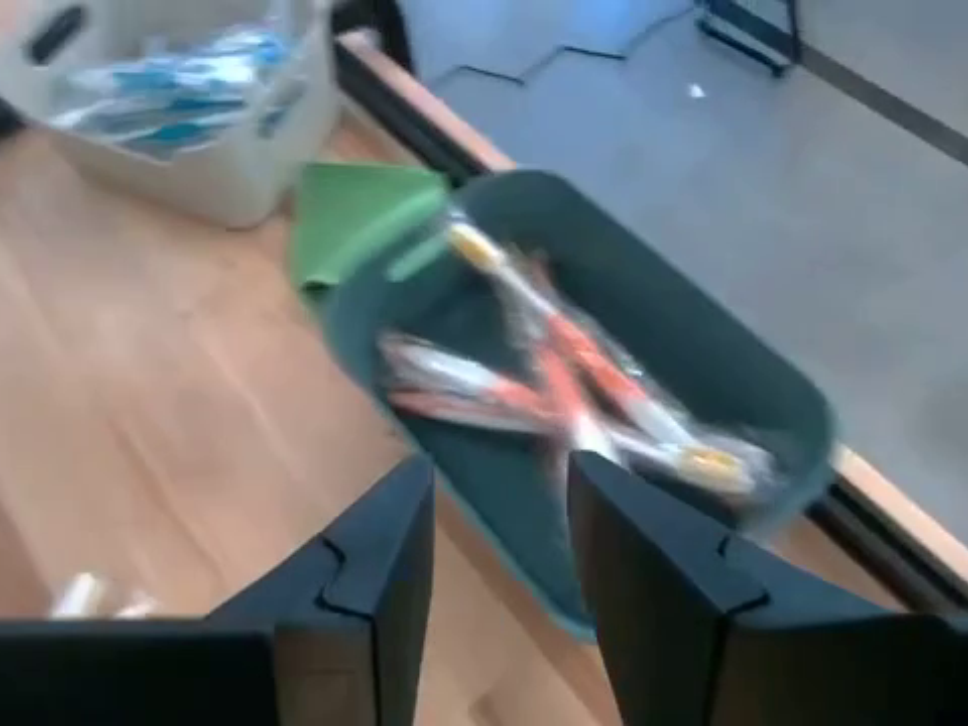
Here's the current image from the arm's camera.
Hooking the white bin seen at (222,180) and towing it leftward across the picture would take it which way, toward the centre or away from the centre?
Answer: away from the centre
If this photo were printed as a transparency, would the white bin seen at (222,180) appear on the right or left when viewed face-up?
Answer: left
